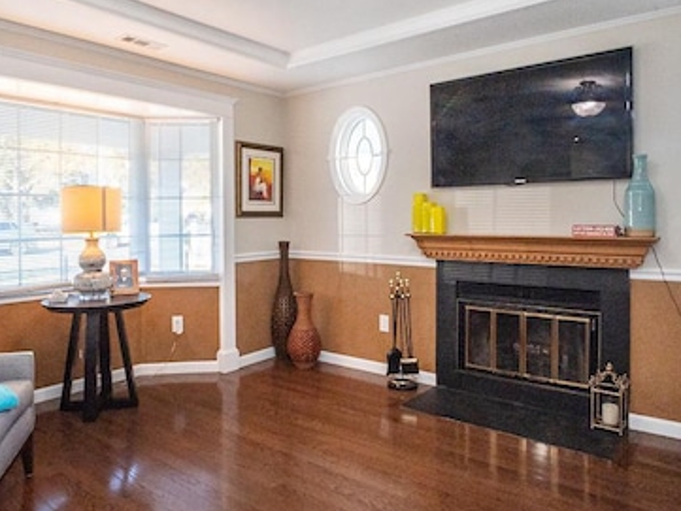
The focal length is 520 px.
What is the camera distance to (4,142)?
3.37 meters

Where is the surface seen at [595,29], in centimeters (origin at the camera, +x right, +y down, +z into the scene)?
(155, -139, 315)

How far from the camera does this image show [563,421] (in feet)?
10.8

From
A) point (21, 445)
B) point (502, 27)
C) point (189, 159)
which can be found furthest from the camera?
point (189, 159)

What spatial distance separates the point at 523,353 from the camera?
3632mm

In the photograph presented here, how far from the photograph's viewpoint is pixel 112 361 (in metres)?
3.89

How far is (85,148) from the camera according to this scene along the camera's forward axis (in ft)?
12.4

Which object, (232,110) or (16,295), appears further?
(232,110)

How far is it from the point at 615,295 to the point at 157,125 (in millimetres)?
3503

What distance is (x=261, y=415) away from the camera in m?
3.36

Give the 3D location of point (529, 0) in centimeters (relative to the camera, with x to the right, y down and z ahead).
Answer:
(103, -140, 281)

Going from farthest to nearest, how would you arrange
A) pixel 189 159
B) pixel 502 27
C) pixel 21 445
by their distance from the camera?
pixel 189 159 > pixel 502 27 > pixel 21 445

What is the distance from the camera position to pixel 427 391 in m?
3.86

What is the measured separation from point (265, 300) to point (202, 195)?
109 cm

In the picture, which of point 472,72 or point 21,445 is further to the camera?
point 472,72

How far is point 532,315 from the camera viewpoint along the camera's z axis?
11.7 ft

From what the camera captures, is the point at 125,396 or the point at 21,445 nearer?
the point at 21,445

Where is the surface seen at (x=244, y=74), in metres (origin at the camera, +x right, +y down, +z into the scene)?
(-0.79, -1.48, 4.10)

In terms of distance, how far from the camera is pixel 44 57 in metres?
3.11

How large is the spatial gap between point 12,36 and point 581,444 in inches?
159

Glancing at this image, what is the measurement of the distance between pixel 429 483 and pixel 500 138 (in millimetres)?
2205

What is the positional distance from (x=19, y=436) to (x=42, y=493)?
282mm

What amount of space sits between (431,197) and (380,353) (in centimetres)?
133
